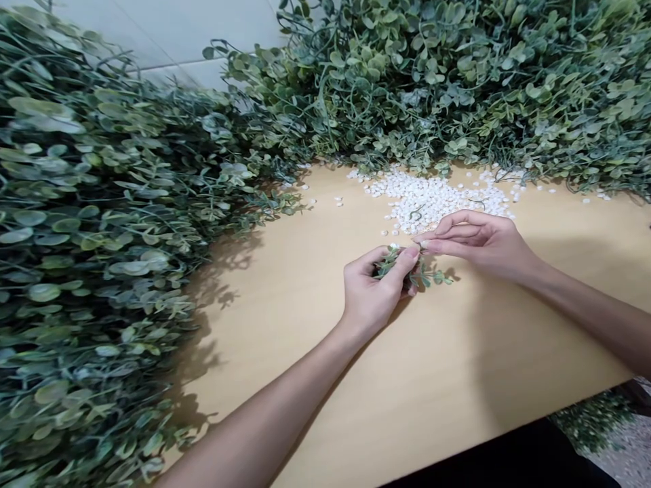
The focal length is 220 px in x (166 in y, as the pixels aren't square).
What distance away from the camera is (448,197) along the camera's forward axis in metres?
0.290

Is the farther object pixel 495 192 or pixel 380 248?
pixel 495 192

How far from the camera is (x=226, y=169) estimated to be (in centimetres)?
34.5

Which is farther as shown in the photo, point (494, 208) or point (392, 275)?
point (494, 208)

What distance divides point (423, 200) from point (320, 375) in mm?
296

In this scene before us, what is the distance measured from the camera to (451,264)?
247 millimetres

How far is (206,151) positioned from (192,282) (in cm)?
23.6

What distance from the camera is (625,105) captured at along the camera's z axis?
5.17 inches

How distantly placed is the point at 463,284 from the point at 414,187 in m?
0.209

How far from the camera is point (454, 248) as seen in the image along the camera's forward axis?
0.195m

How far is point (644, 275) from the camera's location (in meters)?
0.144

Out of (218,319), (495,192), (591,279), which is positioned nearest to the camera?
(591,279)

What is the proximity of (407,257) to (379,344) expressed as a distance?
0.133 meters

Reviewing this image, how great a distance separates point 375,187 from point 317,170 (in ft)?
0.394

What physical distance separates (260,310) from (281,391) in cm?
12.7

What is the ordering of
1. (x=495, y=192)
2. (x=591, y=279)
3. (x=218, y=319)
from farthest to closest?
(x=218, y=319) → (x=495, y=192) → (x=591, y=279)

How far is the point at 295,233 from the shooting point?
0.367 metres

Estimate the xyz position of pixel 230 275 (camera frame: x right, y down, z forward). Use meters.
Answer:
(-0.115, 0.055, 0.371)

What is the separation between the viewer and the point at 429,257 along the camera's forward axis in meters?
0.263

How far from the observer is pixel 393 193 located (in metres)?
0.331

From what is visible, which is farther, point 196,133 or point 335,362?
point 196,133

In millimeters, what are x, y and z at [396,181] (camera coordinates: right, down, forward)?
(107, -135, 339)

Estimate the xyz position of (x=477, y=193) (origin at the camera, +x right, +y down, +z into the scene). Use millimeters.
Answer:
(219, -103, 275)
